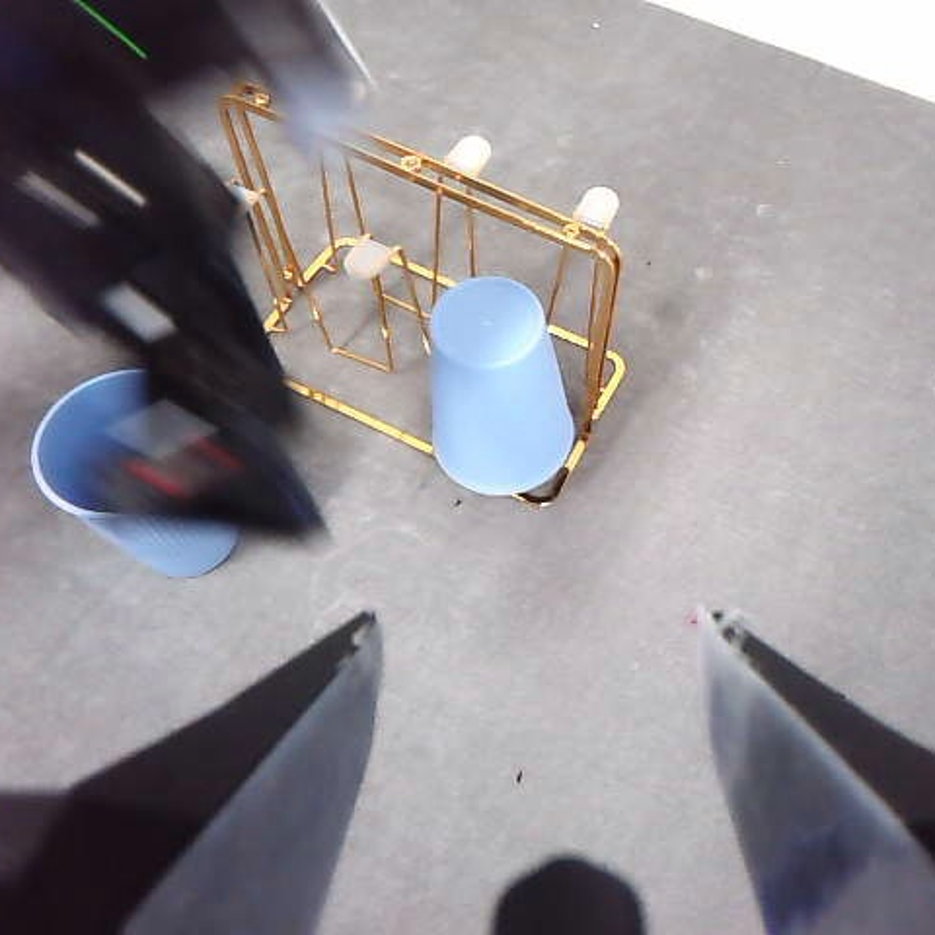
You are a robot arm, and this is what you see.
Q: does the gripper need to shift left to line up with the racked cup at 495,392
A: yes
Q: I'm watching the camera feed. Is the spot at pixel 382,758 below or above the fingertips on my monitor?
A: below
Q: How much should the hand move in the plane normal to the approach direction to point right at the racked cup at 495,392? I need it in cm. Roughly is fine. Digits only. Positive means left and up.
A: +3, -5
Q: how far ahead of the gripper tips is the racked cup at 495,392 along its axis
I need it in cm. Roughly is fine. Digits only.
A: 29
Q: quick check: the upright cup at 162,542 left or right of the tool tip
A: left
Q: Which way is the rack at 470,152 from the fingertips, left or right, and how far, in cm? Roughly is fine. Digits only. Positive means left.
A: +5
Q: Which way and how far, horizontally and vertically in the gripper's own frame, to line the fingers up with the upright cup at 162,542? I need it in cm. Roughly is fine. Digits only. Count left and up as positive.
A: +20, -13
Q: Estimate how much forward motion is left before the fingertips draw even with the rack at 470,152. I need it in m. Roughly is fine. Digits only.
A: 0.41
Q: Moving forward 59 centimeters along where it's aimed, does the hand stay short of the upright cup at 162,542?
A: no
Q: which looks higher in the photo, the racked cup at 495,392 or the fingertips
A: the racked cup at 495,392
